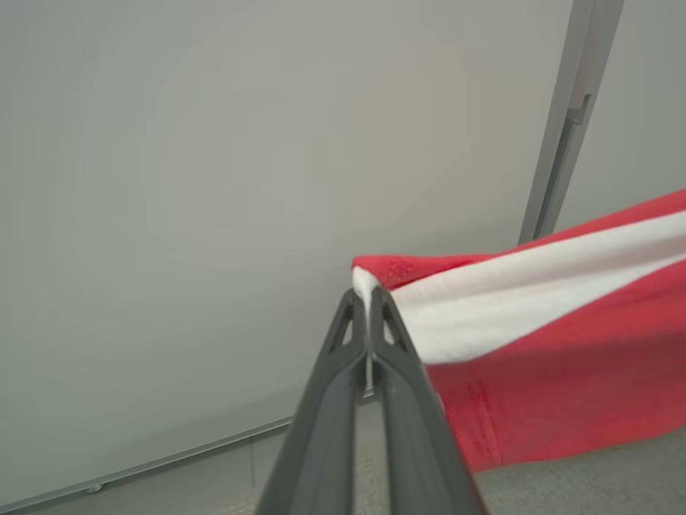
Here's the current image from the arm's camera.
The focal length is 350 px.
[INFO] the point at 428,58 vs the point at 31,318 closest: the point at 428,58
[INFO] distance from camera to the point at 141,228: 27.9 centimetres
[INFO] the point at 191,195-the point at 685,137 closer to camera: the point at 191,195
[INFO] point-to-point distance the point at 685,137–the point at 64,365: 71.4 centimetres
[INFO] the point at 592,134 camera range: 34.4 centimetres
[INFO] depth to the point at 64,365: 34.7 centimetres
